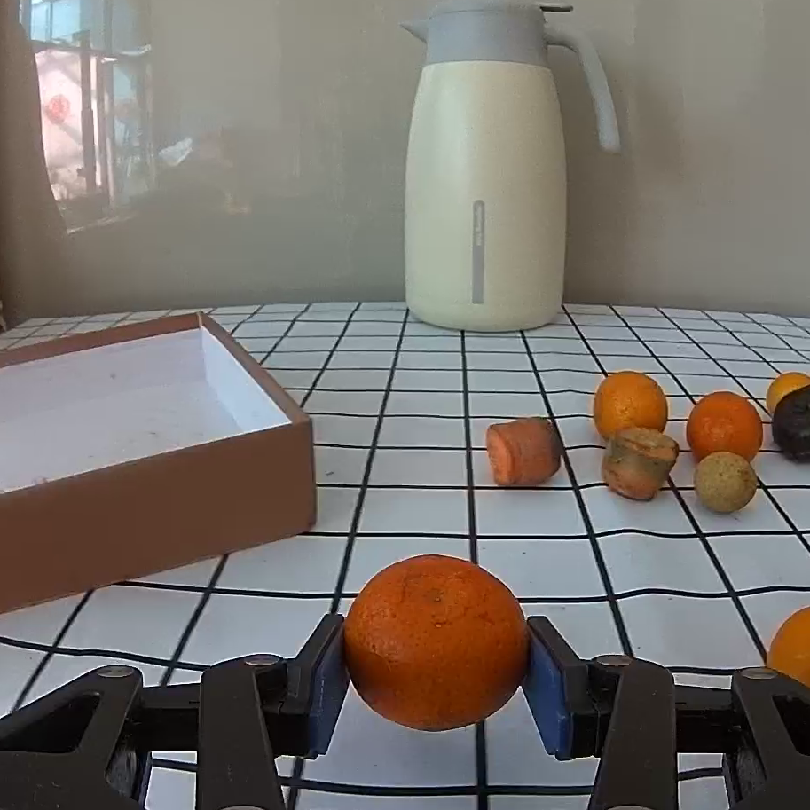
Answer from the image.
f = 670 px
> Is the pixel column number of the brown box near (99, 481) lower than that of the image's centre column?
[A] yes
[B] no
A
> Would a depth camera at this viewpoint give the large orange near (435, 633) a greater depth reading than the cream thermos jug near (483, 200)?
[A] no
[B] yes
A
